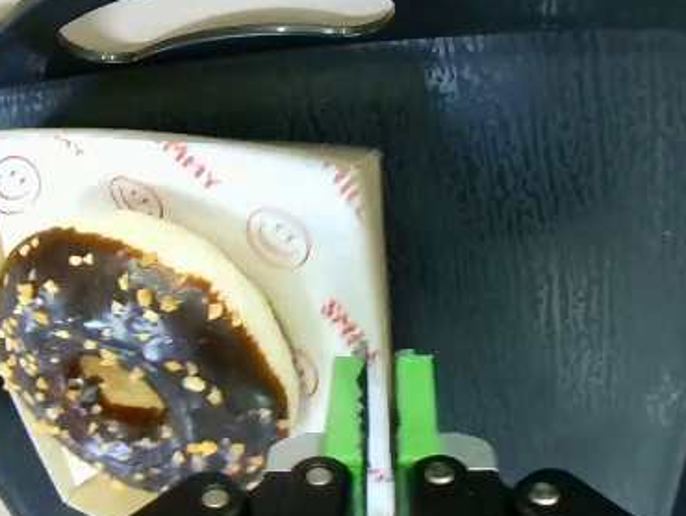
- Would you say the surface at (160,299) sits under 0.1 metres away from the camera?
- No
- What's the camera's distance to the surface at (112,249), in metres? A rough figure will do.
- 0.14 metres
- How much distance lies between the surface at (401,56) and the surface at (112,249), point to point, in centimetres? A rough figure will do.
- 8 centimetres
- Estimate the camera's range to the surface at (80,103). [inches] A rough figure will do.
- 7 inches
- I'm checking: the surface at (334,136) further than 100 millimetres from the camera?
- Yes
